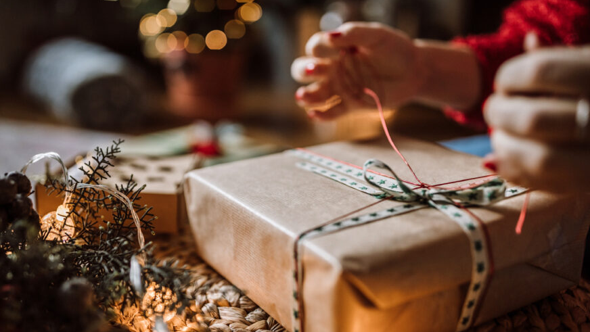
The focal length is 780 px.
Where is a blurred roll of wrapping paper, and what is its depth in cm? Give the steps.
Pixel: (86, 84)
Endpoints: (27, 62), (145, 107)
Span in the image = sqrt((145 - 27)**2 + (107 - 62)**2) = 126 px
True span ~ 21.4 cm
Depth = focal length * true span / span in the image = 780 * 21.4 / 126 = 132.5 cm
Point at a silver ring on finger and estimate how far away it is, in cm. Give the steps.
Pixel: (582, 117)
Endpoints: (580, 140), (584, 97)
Span in the image = sqrt((584 - 580)**2 + (140 - 97)**2) = 43 px
True span ~ 2.1 cm
Depth = focal length * true span / span in the image = 780 * 2.1 / 43 = 38.1 cm
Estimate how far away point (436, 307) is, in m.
0.44
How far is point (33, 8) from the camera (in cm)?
176.3
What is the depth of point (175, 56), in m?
1.38
